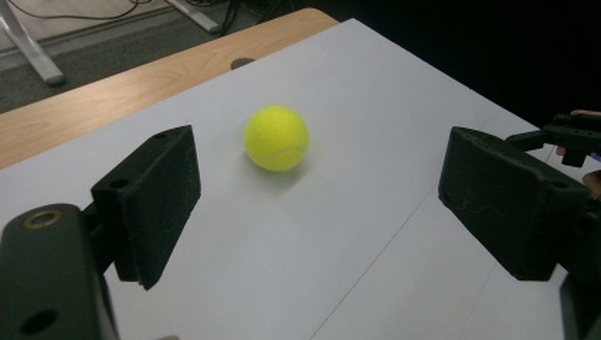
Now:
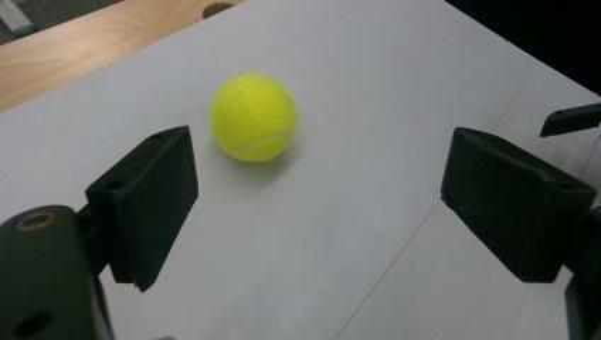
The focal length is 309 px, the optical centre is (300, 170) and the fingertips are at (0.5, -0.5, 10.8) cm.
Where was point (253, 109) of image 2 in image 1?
[279, 129]
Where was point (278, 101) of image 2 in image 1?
[297, 124]
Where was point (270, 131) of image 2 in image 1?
[290, 145]
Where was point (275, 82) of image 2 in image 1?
[294, 112]
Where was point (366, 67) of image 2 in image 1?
[363, 106]
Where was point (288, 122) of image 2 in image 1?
[303, 140]
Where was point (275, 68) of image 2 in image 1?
[290, 106]
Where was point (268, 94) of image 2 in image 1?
[290, 119]
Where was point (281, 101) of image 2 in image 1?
[299, 124]
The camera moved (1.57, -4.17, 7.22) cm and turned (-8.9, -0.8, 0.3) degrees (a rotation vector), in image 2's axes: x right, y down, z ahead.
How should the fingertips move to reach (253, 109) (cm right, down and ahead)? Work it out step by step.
Match in image 1: (279, 129)
Lens distortion: small
Without the rotation = (279, 129) rotated by (8.9, 0.8, -0.3) degrees = (282, 79)
Parallax in y = 79 − 109 = -30 px
Pixels from centre = 79 − 170 = -91 px
Depth = (focal length × move down − pixels from centre × move ahead) ÷ parallax = (309 × (-4.17) − (-91) × 7.22) ÷ (-30) = (-1288.53 − (-657.02)) ÷ (-30) = -631.51 ÷ (-30) = 21.1 cm
Right of the camera = (x − centre x) × depth ÷ focal length = (253 − 300) × 21.1 ÷ 309 = -3.2 cm
Down from the camera = (y − centre y) × depth ÷ focal length = (109 − 170) × 21.1 ÷ 309 = -4.2 cm
Offset = (right, down, depth) − fingertips = (-3.2, -4.2, 21.1) − (0.5, -0.5, 10.8) = (-3.7, -3.7, 10.3) cm
If I closed now, would that point be between the fingertips? no
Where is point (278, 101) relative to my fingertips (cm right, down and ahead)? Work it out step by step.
Match in image 1: (297, 124)
Lens distortion: small
Without the rotation = (297, 124) rotated by (8.9, 0.8, -0.3) degrees = (301, 73)
Parallax in y = 73 − 101 = -28 px
Pixels from centre = 73 − 170 = -97 px
Depth = (focal length × move down − pixels from centre × move ahead) ÷ parallax = (309 × (-4.17) − (-97) × 7.22) ÷ (-28) = (-1288.53 − (-700.34)) ÷ (-28) = -588.19 ÷ (-28) = 21.0 cm
Right of the camera = (x − centre x) × depth ÷ focal length = (278 − 300) × 21.0 ÷ 309 = -1.5 cm
Down from the camera = (y − centre y) × depth ÷ focal length = (101 − 170) × 21.0 ÷ 309 = -4.7 cm
Offset = (right, down, depth) − fingertips = (-1.5, -4.7, 21.0) − (0.5, -0.5, 10.8) = (-2.0, -4.2, 10.2) cm
If I closed now, would that point be between the fingertips? no
